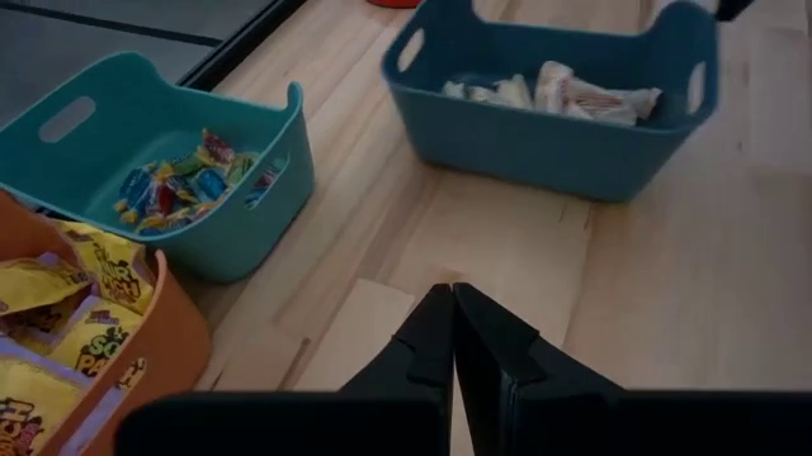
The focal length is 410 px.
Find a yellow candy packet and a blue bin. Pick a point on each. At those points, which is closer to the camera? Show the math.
Yellow candy packet: pixel (108, 253), depth ≈ 22.5 cm
Blue bin: pixel (596, 160), depth ≈ 25.3 cm
Depths: 22.5 < 25.3
Closer: yellow candy packet
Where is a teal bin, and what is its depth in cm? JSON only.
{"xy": [66, 171], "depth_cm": 31.9}
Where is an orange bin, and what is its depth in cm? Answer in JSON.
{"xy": [170, 341], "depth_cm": 21.1}
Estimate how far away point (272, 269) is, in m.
0.290
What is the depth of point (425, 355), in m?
0.067
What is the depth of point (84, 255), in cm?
24.6
